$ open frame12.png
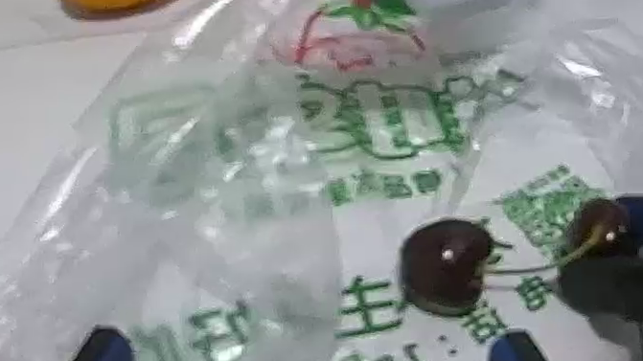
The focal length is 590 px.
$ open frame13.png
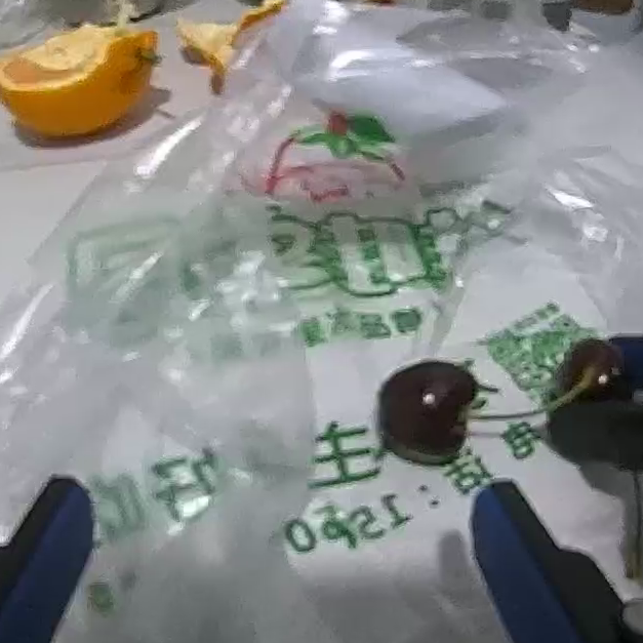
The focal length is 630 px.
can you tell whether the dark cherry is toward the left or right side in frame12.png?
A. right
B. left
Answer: A. right
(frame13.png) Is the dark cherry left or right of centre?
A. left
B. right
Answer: B. right
